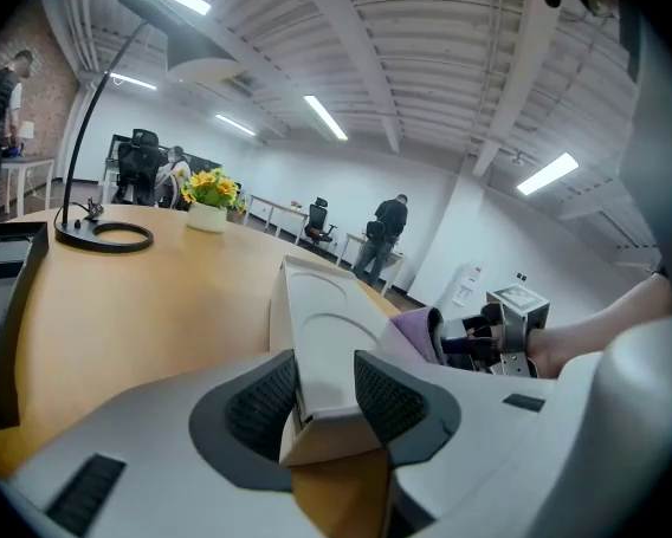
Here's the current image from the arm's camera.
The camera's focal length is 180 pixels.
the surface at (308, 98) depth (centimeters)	190
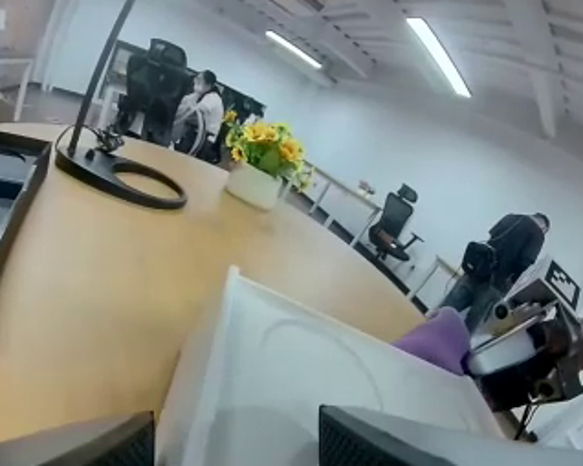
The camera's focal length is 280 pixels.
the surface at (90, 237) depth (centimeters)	23
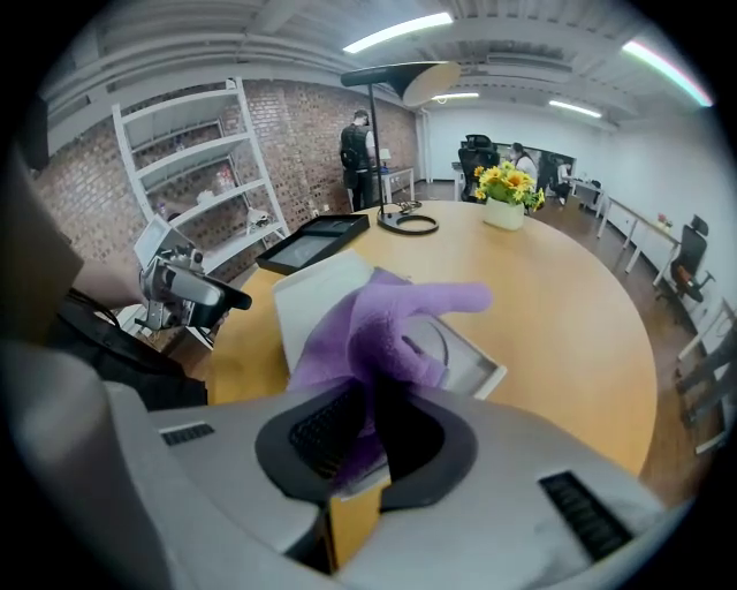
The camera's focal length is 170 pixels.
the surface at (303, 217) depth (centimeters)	243
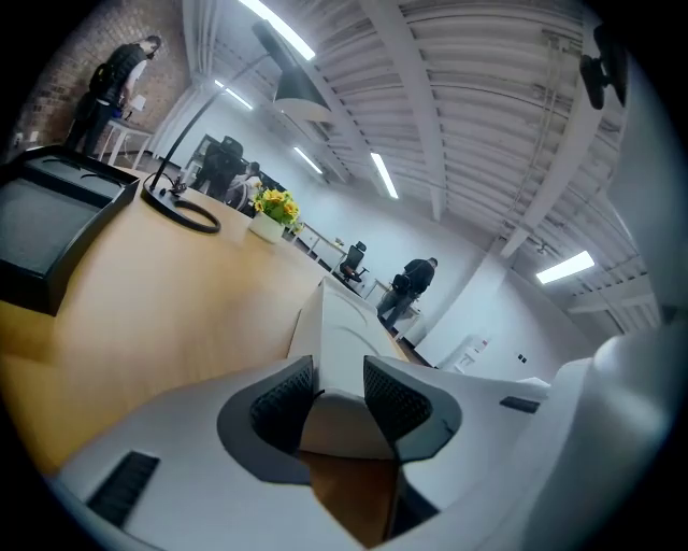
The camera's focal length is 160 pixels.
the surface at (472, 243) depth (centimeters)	288
